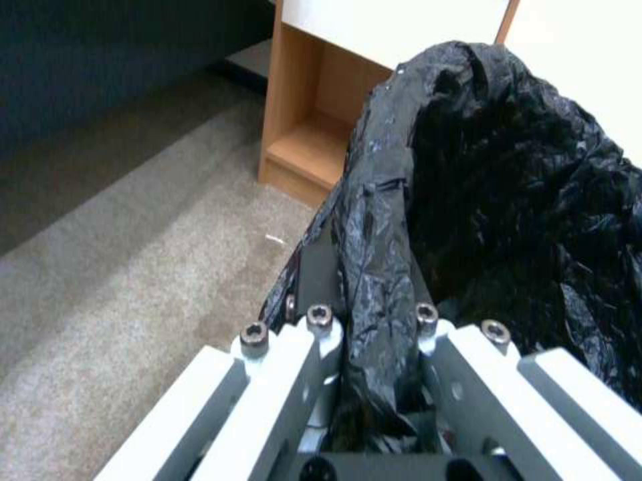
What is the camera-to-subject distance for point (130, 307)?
1.616ft

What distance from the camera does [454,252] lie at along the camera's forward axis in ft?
0.73

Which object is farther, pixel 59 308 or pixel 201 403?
pixel 59 308

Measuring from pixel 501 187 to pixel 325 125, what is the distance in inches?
29.12

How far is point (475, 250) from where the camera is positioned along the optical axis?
222 mm

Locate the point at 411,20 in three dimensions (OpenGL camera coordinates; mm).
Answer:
(150, 272, -539)

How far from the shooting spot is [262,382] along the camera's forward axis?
7.4 centimetres

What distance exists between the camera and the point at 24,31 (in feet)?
1.08

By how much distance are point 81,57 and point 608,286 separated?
0.54 meters

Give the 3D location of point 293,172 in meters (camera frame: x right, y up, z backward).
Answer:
(-0.061, 0.114, -0.743)

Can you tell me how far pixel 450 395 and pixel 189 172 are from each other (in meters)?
0.75

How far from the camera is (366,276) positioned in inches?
3.78

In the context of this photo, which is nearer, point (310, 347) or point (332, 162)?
point (310, 347)

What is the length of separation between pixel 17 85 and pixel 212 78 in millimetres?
816

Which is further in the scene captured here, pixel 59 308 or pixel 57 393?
pixel 59 308

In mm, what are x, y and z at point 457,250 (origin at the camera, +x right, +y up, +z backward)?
(93, -6, -222)

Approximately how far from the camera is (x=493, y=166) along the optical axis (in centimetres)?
19.5

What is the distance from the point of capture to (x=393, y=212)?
105 mm

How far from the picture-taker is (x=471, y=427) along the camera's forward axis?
0.08m

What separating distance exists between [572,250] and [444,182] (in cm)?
9.3

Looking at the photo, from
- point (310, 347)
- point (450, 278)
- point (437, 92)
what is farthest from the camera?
point (450, 278)

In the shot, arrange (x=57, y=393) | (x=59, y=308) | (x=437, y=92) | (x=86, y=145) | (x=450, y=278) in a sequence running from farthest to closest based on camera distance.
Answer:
(x=86, y=145) > (x=59, y=308) > (x=57, y=393) > (x=450, y=278) > (x=437, y=92)

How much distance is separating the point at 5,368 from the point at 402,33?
0.67m
